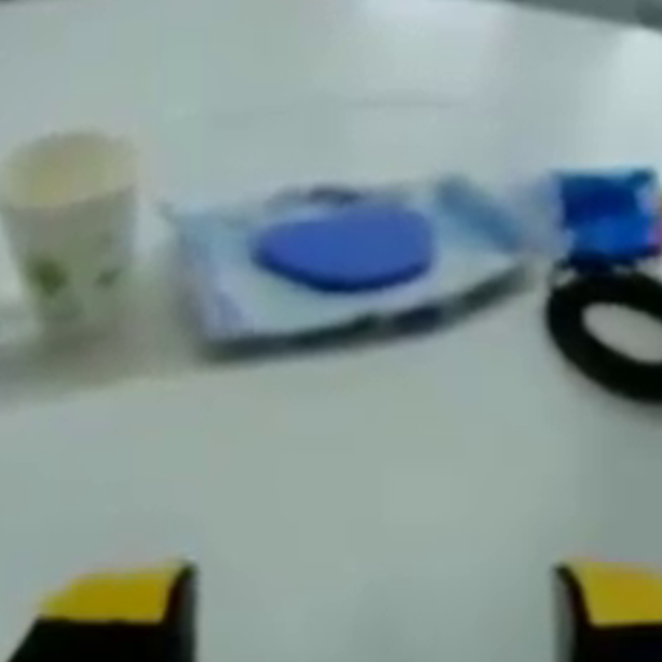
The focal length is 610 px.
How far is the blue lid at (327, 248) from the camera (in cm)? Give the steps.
Actual span ~ 9.8 cm
Endpoints: (255, 248), (432, 248)
Span in pixels = 432 - 255 = 177 px
Depth = focal length * actual span / span in pixels = 610 * 9.8 / 177 = 33.8 cm
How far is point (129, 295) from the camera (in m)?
0.289
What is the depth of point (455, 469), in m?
0.242
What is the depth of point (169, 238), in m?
0.330
